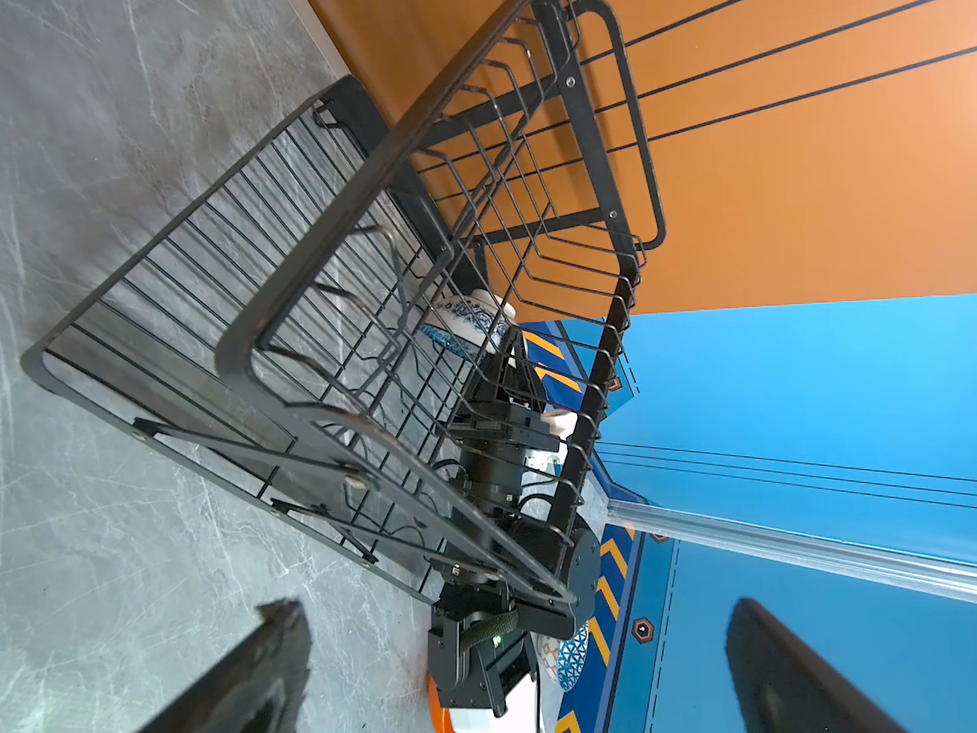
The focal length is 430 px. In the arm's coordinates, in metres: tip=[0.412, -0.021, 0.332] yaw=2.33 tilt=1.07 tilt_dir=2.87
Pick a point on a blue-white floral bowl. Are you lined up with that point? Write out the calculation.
Blue-white floral bowl: at (472, 320)
Going straight down, the gripper lands at: (72, 469)
Gap right in the image ≈ 0.235 m
Gap up in the image ≈ 0.101 m
Image right, in the arm's axes = (cos(yaw), sin(yaw)) = (cos(2.33), sin(2.33)) = (-0.688, 0.725)
Image up, in the arm's axes = (-sin(yaw), cos(yaw)) = (-0.725, -0.688)
Move = gap right × image right + gap up × image up = 0.235 × (-0.688, 0.725) + 0.101 × (-0.725, -0.688) = (-0.235, 0.101) m
Goal = tip + move = (0.412, -0.021) + (-0.235, 0.101) = (0.177, 0.080) m
Length of the move = √((-0.235)² + 0.101²) = 0.256 m
Lined up (within 0.02 m)? 0.256 ≥ 0.02, so no
